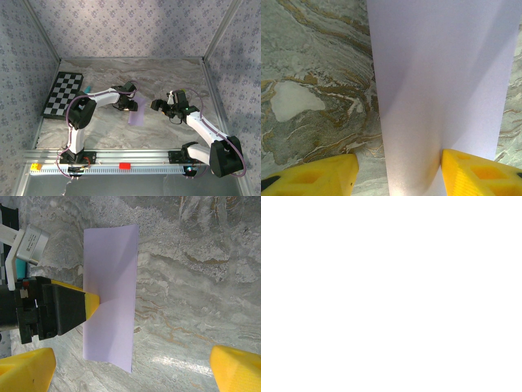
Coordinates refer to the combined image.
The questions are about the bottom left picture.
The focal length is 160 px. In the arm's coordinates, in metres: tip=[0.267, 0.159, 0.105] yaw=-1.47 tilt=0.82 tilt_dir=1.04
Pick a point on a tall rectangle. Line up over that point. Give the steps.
Tall rectangle: pixel (110, 298)
Going straight down, the gripper lands at: (191, 328)
Offset right in the image ~ -0.118 m
Offset up in the image ~ 0.031 m
Image right, in the arm's axes = (cos(yaw), sin(yaw)) = (cos(-1.47), sin(-1.47)) = (0.101, -0.995)
Image up, in the arm's axes = (-sin(yaw), cos(yaw)) = (0.995, 0.101)
Move = offset right * image right + offset up * image up = -0.118 * (0.101, -0.995) + 0.031 * (0.995, 0.101) = (0.019, 0.121) m
Goal = tip + move = (0.267, 0.159) + (0.019, 0.121) = (0.286, 0.280) m
Distance to move = sqrt(0.019**2 + 0.121**2) = 0.122 m
Lined up to begin with (within 0.02 m)? 0.122 >= 0.02, so no
